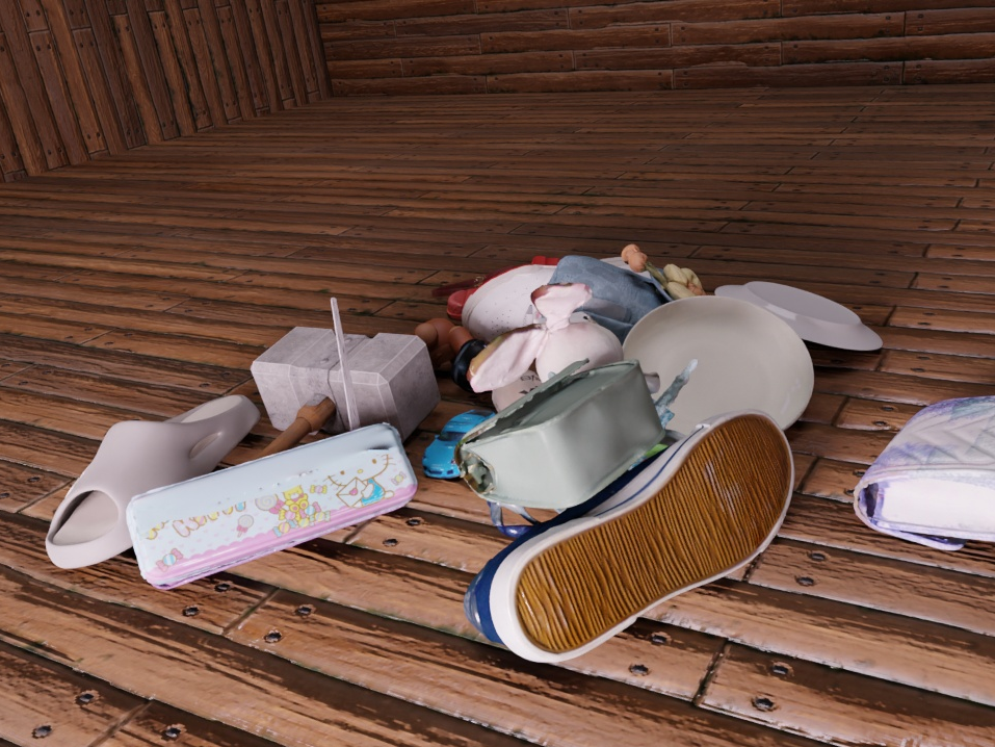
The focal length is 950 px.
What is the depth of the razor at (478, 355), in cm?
97.9
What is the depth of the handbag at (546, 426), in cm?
67.8
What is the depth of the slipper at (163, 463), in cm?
86.4
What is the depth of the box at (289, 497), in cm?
76.0
